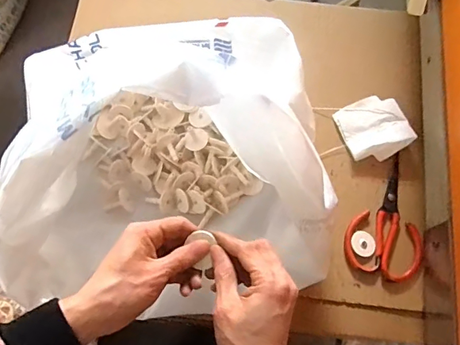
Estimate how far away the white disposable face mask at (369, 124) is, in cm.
70.5
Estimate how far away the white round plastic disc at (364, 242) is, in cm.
66.0
